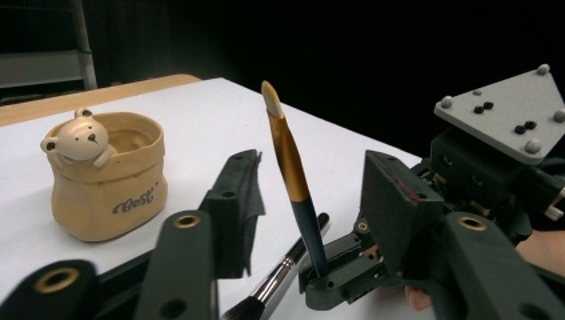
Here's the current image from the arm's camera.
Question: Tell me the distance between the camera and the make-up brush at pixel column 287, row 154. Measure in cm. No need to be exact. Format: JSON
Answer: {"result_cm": 9}

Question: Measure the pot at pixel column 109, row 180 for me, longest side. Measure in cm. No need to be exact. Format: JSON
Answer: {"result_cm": 10}

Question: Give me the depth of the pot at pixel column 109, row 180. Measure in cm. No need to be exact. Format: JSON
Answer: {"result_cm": 20}

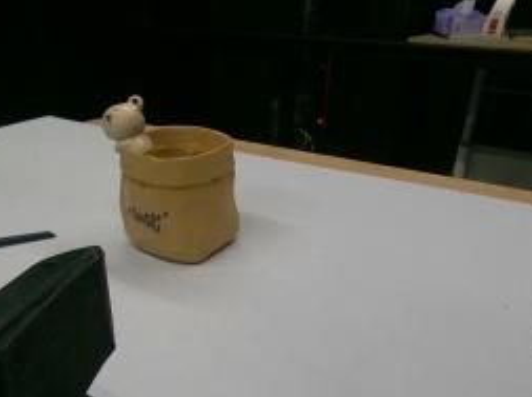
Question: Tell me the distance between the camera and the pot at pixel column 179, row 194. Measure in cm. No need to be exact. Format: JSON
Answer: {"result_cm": 29}

